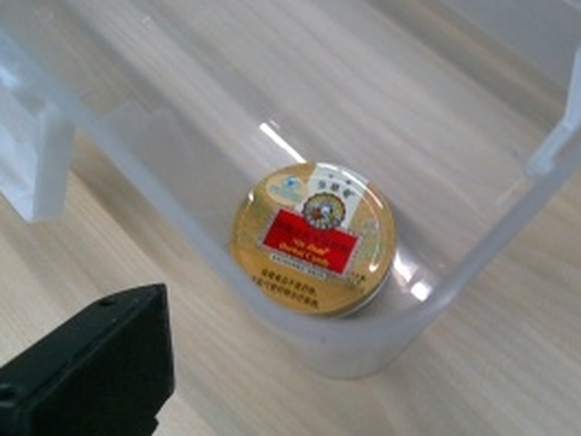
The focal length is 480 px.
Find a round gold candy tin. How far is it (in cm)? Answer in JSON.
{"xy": [313, 243], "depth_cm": 20.4}
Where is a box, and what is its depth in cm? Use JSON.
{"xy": [458, 95], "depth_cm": 26.1}
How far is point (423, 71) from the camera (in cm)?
26.6
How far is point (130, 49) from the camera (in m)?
0.267
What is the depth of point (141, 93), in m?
0.257
